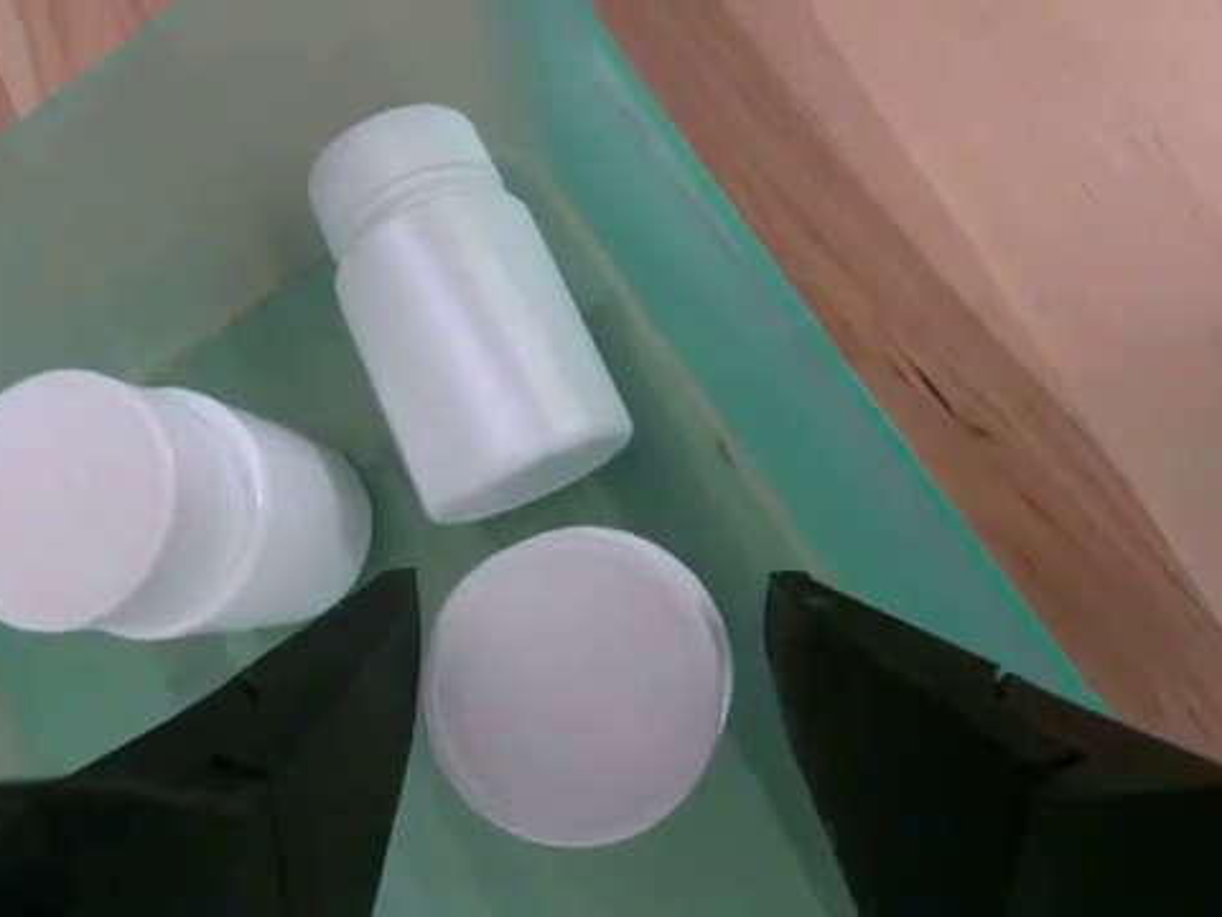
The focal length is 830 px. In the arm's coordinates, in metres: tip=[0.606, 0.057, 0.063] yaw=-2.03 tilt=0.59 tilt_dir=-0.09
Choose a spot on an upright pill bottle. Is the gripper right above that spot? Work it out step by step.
Upright pill bottle: pixel (576, 683)
Going straight down, the gripper lands at: (608, 601)
Gap right in the image ≈ -0.002 m
Gap up in the image ≈ -0.010 m
Image right, in the arm's axes = (cos(yaw), sin(yaw)) = (cos(-2.03), sin(-2.03)) = (-0.443, -0.896)
Image up, in the arm's axes = (-sin(yaw), cos(yaw)) = (0.896, -0.443)
Move = gap right × image right + gap up × image up = -0.002 × (-0.443, -0.896) + (-0.010) × (0.896, -0.443) = (-0.008, 0.006) m
New position = tip + move = (0.606, 0.057) + (-0.008, 0.006) = (0.598, 0.063) m
Distance to move = √((-0.008)² + 0.006²) = 0.010 m
Lined up (within 0.02 m)? 0.010 < 0.02, so yes
